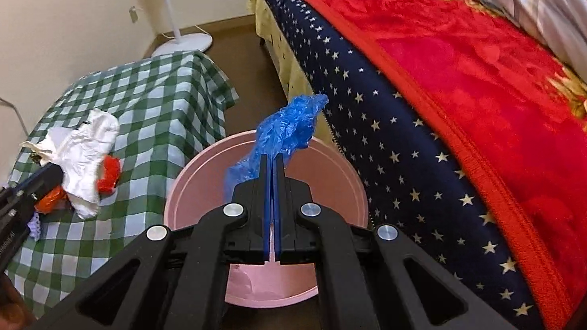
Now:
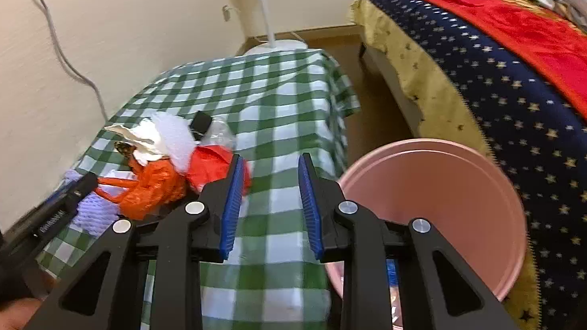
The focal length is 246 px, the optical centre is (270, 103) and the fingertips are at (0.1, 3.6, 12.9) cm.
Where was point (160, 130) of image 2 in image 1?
[54, 142]
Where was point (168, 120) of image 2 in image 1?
[62, 133]
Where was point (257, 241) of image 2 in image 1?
[120, 221]
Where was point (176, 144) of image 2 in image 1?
[65, 152]
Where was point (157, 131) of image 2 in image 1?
[52, 143]
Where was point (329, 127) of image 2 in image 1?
[189, 123]
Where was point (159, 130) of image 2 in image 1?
[54, 142]
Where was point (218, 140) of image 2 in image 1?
[99, 144]
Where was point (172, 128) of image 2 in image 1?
[64, 139]
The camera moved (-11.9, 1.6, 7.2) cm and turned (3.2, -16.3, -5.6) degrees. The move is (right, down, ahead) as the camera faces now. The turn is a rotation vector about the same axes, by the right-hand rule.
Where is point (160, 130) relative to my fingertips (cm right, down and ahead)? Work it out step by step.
Same point in image 1: (54, 142)
Lens distortion: too large to triangulate
Depth ≈ 28.2 cm
Right of the camera ≈ -13.6 cm
Down from the camera ≈ 3.4 cm
Offset = (right, down, depth) - fingertips = (-13.6, 3.4, 28.2) - (0.1, 3.6, 12.9) = (-13.7, -0.2, 15.3) cm
Would closing now pinch that exact spot? no
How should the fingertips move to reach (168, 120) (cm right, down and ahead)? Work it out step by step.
Same point in image 1: (62, 133)
Lens distortion: too large to triangulate
Depth ≈ 29.5 cm
Right of the camera ≈ -12.9 cm
Down from the camera ≈ 2.2 cm
Offset = (right, down, depth) - fingertips = (-12.9, 2.2, 29.5) - (0.1, 3.6, 12.9) = (-13.0, -1.4, 16.6) cm
Would closing now pinch that exact spot? no
